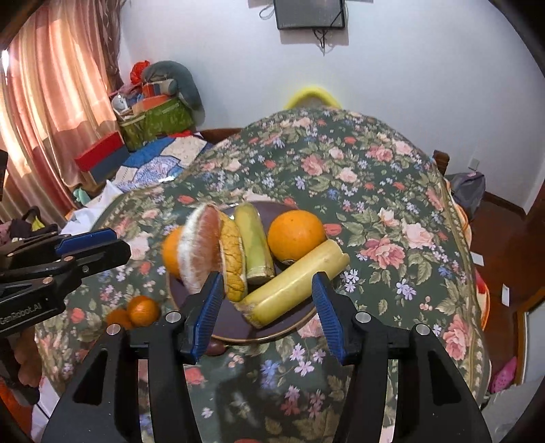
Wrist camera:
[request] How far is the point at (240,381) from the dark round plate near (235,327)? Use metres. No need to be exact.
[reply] 0.05
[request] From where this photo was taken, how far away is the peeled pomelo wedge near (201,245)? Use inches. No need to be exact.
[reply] 7
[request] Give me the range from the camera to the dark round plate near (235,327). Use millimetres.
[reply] 185
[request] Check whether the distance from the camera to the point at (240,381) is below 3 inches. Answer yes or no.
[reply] no
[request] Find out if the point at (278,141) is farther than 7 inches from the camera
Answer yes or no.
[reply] yes
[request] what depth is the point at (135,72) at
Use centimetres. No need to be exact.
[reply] 124
